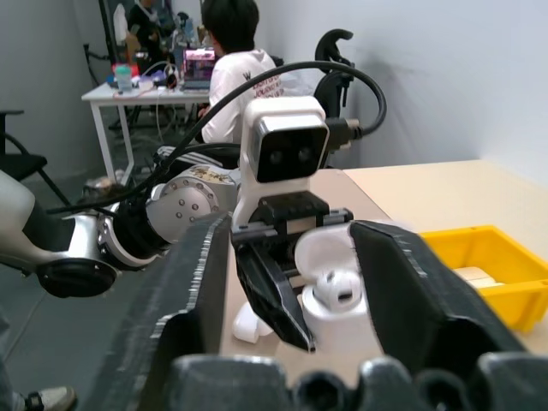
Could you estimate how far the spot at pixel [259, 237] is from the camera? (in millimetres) 181 millimetres.
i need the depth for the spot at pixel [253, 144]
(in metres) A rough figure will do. 0.19 metres.
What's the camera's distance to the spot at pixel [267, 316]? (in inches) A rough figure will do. 6 inches.
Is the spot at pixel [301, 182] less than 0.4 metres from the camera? Yes.
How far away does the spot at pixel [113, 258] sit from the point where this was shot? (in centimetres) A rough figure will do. 32 centimetres.
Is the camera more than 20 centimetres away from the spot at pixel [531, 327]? Yes.
